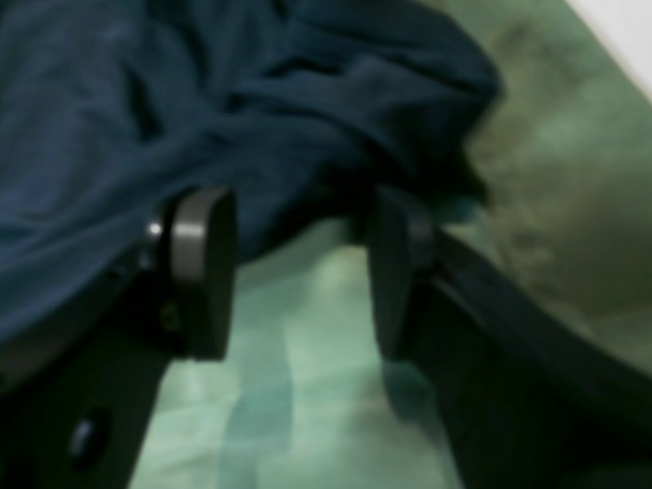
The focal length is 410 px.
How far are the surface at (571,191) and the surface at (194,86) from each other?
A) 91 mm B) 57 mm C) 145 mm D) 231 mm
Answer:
C) 145 mm
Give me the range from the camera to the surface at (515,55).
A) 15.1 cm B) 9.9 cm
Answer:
A) 15.1 cm
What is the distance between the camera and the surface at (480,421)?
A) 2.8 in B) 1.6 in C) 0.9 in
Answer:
A) 2.8 in
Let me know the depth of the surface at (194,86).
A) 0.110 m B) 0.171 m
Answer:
B) 0.171 m
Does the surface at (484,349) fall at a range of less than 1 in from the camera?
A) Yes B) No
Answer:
B) No
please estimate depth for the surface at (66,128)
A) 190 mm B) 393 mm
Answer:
A) 190 mm
